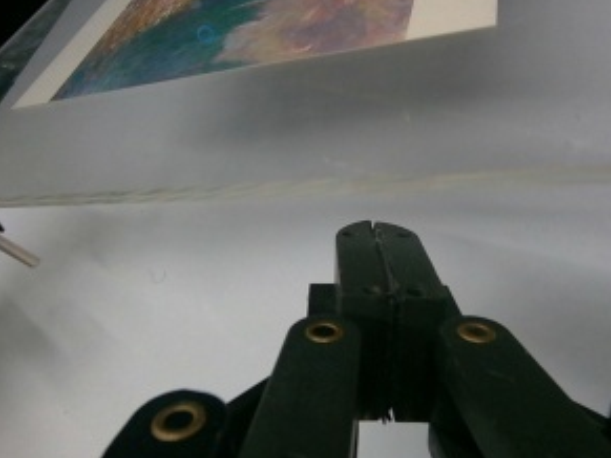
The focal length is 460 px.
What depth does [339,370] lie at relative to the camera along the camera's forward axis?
61mm

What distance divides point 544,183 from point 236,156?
15.3cm

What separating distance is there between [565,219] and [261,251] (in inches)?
4.78

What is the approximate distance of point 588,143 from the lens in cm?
14.0

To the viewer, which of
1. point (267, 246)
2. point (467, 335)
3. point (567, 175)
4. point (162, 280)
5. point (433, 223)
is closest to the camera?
point (467, 335)

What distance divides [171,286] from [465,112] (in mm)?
158

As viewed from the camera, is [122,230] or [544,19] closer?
[544,19]

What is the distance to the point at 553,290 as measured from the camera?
0.418ft

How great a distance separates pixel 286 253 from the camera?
7.66 inches

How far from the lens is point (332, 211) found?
190 millimetres

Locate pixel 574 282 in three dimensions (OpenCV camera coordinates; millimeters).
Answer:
(77, 15, 125)

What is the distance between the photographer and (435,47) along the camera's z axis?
197mm

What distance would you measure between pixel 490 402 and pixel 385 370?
24mm

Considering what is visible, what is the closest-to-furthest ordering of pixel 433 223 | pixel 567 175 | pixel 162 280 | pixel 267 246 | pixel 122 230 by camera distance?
pixel 567 175
pixel 433 223
pixel 267 246
pixel 162 280
pixel 122 230

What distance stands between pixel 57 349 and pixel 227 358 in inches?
5.21

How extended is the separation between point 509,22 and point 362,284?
155 mm

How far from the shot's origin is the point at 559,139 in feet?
0.48

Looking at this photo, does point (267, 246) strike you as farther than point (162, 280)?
No

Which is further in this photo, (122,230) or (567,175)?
(122,230)

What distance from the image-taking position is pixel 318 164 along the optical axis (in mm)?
205

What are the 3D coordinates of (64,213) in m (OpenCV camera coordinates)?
(-0.174, -0.011, 0.340)

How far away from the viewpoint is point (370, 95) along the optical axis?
8.10 inches

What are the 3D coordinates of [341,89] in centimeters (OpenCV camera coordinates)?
(1.7, -6.7, 21.8)
